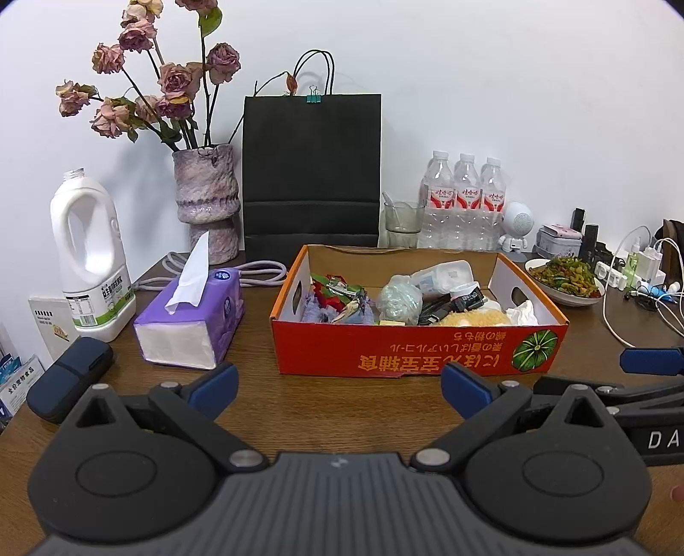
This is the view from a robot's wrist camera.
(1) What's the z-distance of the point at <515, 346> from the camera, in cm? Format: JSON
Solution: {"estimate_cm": 29.8}
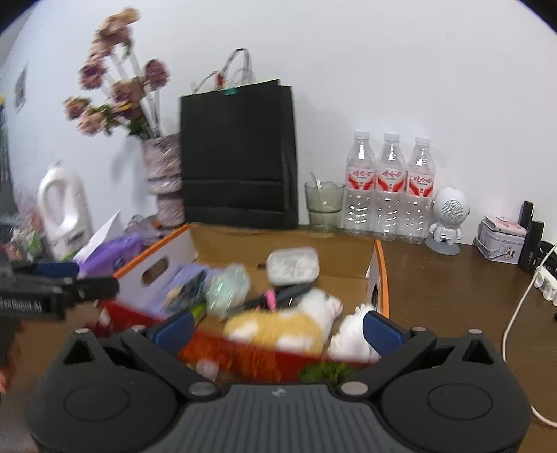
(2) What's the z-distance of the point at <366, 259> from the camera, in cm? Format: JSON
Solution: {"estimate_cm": 37.6}
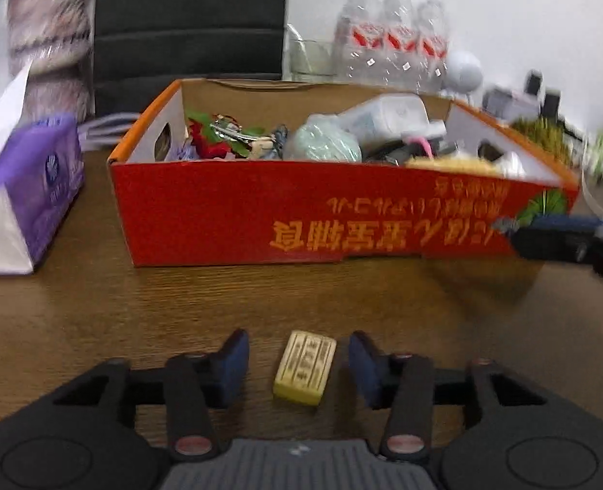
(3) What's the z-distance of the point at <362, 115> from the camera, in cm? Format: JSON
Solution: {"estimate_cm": 30.7}
